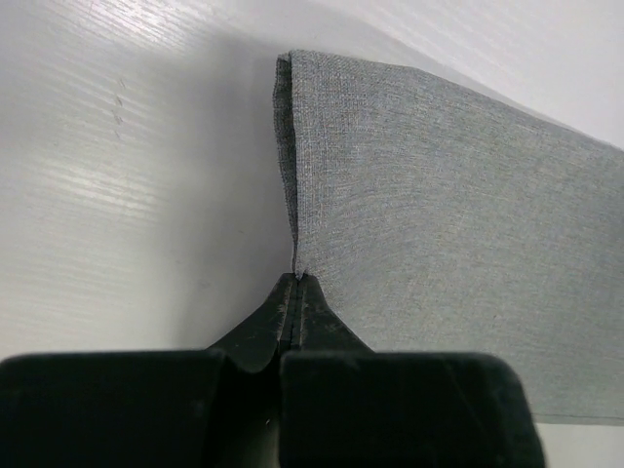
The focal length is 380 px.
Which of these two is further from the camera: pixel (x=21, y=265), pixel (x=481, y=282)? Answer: pixel (x=481, y=282)
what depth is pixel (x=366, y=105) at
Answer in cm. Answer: 19.0
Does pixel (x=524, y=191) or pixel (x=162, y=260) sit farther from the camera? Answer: pixel (x=524, y=191)
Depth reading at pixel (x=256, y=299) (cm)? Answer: 23.3
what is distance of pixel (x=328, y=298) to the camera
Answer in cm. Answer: 22.5
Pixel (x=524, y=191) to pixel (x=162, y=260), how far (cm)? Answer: 22.6
